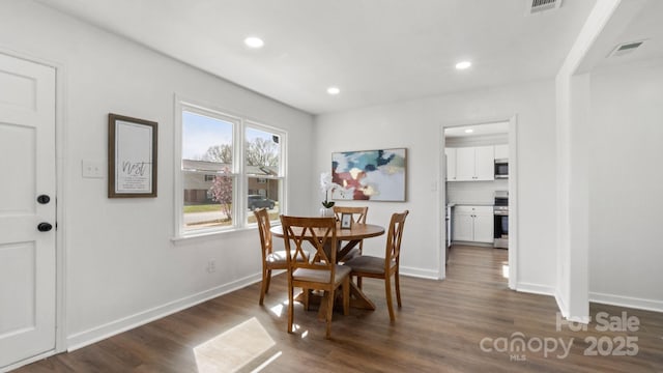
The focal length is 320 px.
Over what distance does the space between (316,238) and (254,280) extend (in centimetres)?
180

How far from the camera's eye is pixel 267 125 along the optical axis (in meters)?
4.36

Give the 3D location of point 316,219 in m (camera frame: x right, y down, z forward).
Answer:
(-0.12, 0.26, 2.57)

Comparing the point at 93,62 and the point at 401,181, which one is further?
the point at 401,181

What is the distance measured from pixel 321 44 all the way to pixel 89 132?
78.1 inches

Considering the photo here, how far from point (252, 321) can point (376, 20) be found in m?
2.71

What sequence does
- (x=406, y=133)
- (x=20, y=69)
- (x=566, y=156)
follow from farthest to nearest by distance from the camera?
(x=406, y=133), (x=566, y=156), (x=20, y=69)

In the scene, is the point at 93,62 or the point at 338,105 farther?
the point at 338,105

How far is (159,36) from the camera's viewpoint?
2.65 meters

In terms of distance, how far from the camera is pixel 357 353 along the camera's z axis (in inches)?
90.8

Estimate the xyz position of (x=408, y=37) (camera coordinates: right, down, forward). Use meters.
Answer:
(0.64, -1.24, 2.67)

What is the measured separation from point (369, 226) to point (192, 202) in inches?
75.4

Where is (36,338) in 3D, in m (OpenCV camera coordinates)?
(-2.02, 1.04, 2.19)

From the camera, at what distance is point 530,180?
3.74 meters

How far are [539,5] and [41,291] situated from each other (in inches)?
155

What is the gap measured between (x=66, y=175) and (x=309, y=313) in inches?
89.1

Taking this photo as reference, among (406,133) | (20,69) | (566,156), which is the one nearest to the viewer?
(20,69)

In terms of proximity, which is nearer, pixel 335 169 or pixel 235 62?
pixel 235 62

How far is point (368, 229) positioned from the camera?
10.5 feet

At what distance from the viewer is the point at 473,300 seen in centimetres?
341

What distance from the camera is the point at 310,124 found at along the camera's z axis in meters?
5.28

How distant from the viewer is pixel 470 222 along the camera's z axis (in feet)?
22.3

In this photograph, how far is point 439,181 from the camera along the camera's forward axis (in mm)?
4266
